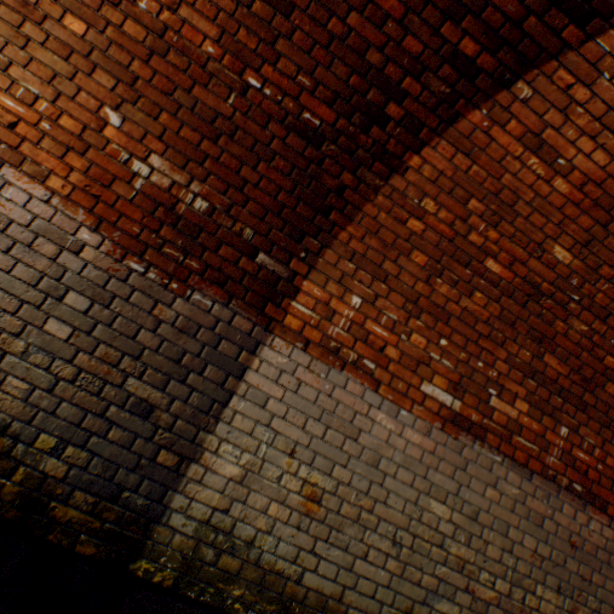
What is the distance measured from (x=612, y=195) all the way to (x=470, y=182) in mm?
1059

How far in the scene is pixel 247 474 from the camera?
249cm

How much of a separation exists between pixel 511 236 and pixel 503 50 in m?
1.31

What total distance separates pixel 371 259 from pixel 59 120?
89.4 inches

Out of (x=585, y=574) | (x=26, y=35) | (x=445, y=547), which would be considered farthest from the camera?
(x=585, y=574)

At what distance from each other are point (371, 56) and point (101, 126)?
184 cm

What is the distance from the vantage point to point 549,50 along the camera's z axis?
2.49 metres

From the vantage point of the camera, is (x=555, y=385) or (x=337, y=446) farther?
(x=555, y=385)

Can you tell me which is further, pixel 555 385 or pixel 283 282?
pixel 555 385

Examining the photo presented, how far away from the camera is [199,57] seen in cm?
244

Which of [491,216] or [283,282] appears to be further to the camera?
[491,216]

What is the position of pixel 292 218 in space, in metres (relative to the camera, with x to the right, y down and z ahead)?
(-0.11, -0.64, 2.74)

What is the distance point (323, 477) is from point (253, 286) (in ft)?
4.50

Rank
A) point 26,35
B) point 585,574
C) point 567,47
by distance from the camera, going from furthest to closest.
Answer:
1. point 585,574
2. point 567,47
3. point 26,35

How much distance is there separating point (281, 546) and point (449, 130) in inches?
119

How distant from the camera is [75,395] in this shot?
2.17 metres

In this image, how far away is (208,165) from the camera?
255 cm

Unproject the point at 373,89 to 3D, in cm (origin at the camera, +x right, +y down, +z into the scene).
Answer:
(45, -152, 264)

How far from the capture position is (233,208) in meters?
2.60

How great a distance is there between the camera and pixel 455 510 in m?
3.04

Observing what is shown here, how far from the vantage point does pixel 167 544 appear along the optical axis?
89.7 inches

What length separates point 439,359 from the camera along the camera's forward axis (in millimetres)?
3113

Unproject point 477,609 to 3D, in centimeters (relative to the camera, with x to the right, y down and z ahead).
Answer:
(122, 217, 301)
